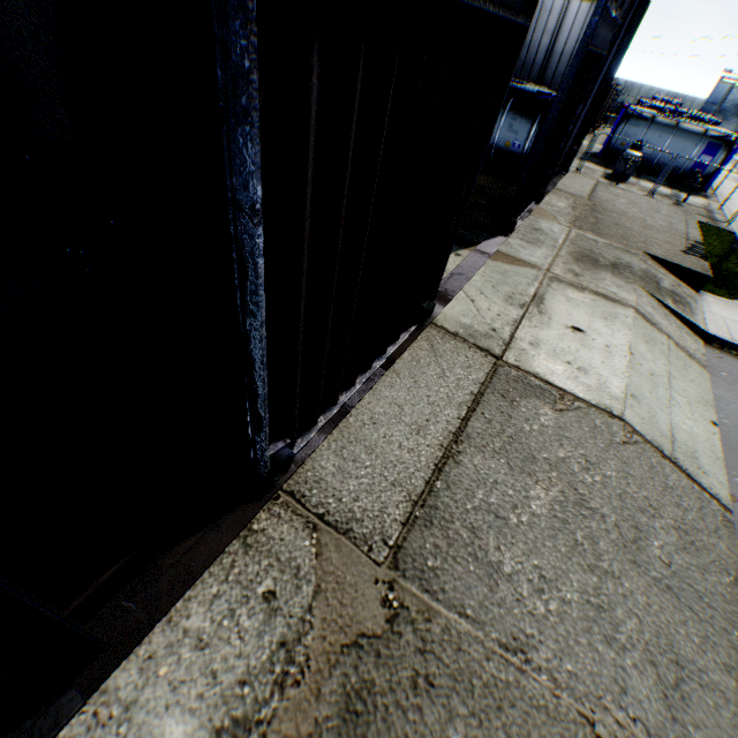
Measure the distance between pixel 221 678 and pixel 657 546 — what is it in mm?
5355

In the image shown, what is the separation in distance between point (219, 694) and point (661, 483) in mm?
6448

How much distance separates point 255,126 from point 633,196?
70.4 feet

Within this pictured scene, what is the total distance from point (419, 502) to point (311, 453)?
4.86 ft

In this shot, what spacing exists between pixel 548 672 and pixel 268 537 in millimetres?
3049

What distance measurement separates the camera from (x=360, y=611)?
3.64 m

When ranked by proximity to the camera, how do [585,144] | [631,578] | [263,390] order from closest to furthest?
[263,390] < [631,578] < [585,144]

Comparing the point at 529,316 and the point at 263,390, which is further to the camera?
the point at 529,316

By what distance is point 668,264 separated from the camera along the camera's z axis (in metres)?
12.1

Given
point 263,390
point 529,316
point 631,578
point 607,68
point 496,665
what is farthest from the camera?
point 607,68

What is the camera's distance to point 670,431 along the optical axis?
673 cm

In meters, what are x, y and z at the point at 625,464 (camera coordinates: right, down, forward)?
(3.91, 1.45, 5.62)

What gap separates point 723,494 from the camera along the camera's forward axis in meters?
6.36

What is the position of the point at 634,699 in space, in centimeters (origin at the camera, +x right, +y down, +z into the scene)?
(258, 321, 359)

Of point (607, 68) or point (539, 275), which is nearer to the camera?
point (539, 275)

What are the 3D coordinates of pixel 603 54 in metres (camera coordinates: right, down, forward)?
(6.84, -9.16, 10.76)

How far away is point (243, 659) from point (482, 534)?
2782 mm

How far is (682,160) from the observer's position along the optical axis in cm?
2320

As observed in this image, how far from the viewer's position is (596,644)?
3.79m

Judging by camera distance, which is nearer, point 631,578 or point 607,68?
point 631,578

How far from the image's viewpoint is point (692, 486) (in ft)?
20.0

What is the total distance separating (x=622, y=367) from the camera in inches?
290

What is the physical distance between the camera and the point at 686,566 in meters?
4.83
